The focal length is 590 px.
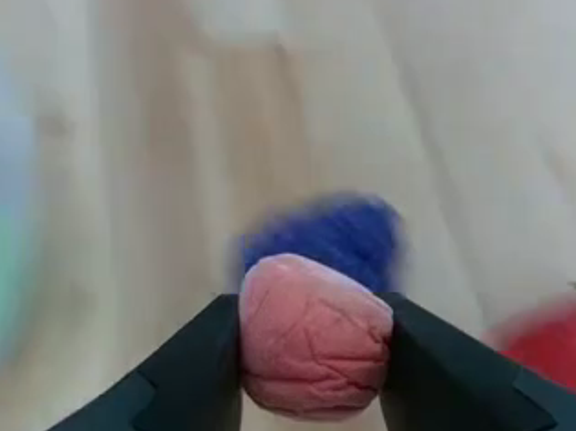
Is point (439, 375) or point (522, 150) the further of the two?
point (522, 150)

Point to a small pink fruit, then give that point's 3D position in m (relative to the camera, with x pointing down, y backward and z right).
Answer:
(317, 333), at (0.017, -0.086, 0.004)

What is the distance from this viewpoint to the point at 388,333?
0.093m

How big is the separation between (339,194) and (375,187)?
0.014 metres

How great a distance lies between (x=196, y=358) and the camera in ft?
0.252

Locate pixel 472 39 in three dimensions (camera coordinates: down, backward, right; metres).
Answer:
(-0.076, -0.260, 0.079)

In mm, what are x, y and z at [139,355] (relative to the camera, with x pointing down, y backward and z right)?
(48, -200, -51)

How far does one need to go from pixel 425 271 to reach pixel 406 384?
131 mm

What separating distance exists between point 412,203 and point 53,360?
141mm

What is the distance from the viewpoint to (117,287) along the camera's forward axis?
0.210m

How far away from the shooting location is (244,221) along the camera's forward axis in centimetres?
22.2

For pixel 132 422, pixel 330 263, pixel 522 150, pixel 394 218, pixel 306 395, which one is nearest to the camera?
pixel 132 422

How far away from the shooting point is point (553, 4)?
26.9cm

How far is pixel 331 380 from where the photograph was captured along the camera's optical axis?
87 millimetres

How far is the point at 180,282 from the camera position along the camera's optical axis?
21.1cm

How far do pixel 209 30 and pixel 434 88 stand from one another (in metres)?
0.100

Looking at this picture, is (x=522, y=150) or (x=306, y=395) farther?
(x=522, y=150)

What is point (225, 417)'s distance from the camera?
8.1cm
